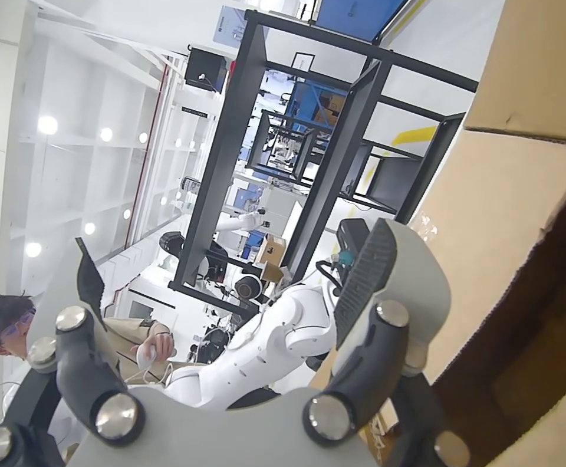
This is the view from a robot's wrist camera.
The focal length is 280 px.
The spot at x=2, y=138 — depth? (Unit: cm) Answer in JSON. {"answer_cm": 253.5}
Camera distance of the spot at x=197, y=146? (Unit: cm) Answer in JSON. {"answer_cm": 558.7}
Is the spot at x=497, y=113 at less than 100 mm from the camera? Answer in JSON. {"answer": false}
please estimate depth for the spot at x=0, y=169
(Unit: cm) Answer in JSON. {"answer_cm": 262.7}
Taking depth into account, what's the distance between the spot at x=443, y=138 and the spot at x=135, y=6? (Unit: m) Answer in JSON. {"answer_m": 3.720}
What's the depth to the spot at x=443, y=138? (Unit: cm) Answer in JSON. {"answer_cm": 103.0}
